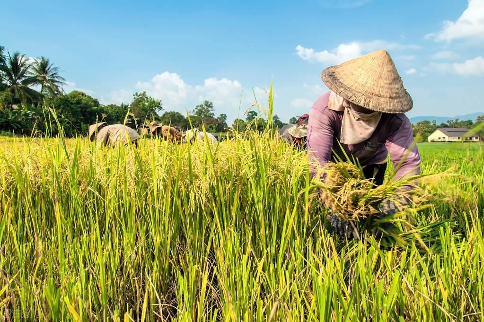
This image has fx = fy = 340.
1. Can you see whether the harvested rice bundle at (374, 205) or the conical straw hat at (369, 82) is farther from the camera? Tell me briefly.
That would be the conical straw hat.
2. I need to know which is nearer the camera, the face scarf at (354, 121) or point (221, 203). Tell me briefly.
Point (221, 203) is closest.
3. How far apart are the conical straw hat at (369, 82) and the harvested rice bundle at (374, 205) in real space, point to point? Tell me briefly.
I get 0.61 m.
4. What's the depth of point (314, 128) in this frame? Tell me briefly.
Roughly 1.72 m from the viewpoint.
